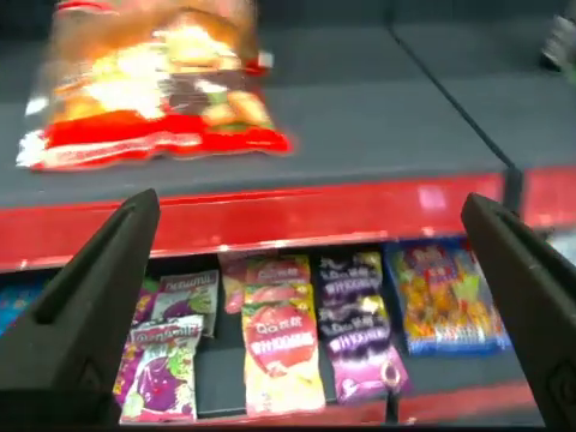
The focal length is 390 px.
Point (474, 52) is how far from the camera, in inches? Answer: 17.2 inches
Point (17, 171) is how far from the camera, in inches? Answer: 11.0 inches
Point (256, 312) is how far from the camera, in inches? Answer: 24.4 inches
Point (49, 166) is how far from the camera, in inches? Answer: 11.0 inches
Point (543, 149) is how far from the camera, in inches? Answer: 11.8 inches
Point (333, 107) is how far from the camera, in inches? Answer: 13.5 inches
